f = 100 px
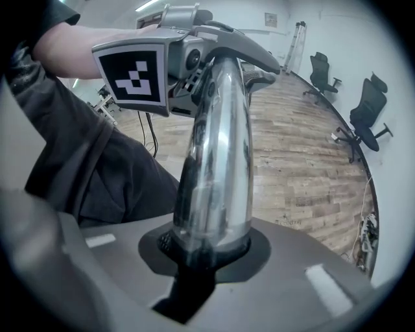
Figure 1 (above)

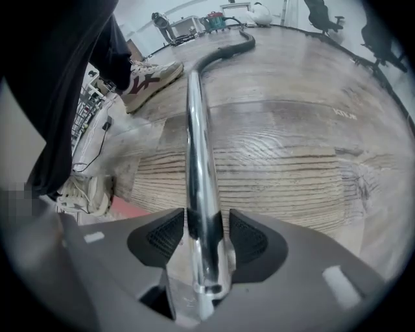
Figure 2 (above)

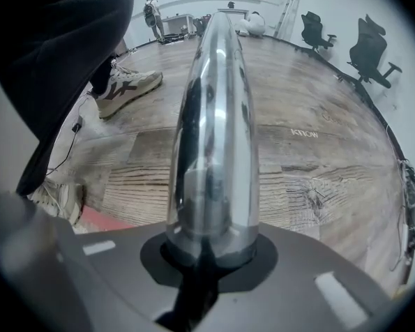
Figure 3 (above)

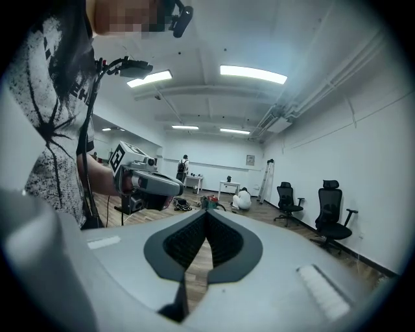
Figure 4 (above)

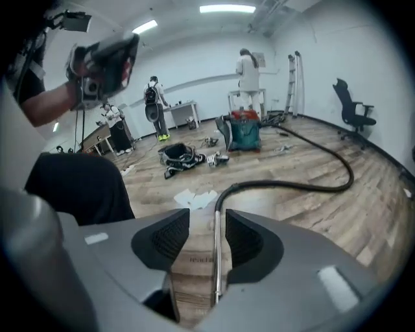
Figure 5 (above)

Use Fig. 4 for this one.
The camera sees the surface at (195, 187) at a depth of 431 centimeters.
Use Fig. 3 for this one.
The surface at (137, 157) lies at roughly 22 centimeters from the camera.
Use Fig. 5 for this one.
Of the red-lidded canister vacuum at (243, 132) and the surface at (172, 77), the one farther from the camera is the surface at (172, 77).
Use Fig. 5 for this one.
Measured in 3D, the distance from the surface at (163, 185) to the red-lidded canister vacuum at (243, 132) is 93 centimeters.
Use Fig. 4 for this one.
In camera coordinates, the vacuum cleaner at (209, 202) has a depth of 244 centimeters.
